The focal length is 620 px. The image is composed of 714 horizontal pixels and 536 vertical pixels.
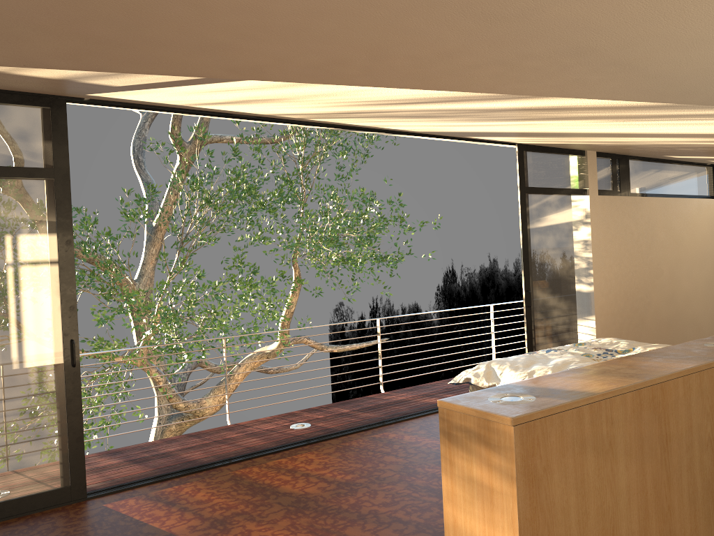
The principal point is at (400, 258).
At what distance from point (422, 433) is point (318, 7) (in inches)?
143

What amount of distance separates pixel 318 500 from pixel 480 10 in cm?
285

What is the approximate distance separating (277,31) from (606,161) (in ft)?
18.4

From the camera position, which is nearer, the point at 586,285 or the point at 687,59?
the point at 687,59

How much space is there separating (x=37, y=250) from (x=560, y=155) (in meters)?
4.96

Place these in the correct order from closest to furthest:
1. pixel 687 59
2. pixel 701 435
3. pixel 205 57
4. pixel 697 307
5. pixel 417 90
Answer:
pixel 701 435, pixel 687 59, pixel 205 57, pixel 417 90, pixel 697 307

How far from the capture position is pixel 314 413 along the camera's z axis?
5640mm

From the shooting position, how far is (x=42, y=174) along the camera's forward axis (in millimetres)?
3710

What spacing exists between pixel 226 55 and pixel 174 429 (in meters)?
11.4

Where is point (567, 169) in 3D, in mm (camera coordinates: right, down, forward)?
(1815, -967, 6663)

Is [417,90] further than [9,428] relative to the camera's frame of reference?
No

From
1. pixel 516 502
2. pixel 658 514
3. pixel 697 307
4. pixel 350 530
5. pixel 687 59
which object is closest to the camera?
pixel 516 502

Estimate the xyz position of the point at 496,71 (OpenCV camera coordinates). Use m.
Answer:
(0.40, -0.77, 2.55)

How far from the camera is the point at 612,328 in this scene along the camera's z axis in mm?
7014

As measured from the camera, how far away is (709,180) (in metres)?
8.58

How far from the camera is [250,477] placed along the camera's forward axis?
4.08 m

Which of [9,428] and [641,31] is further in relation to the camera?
[9,428]

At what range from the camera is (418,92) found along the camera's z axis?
2.90 metres

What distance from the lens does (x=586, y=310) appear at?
6.79 metres

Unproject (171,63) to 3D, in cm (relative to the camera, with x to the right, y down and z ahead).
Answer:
(-96, -82, 260)

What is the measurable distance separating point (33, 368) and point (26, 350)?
11 cm

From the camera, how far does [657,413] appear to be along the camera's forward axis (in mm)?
2026

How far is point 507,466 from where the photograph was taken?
1.65 meters
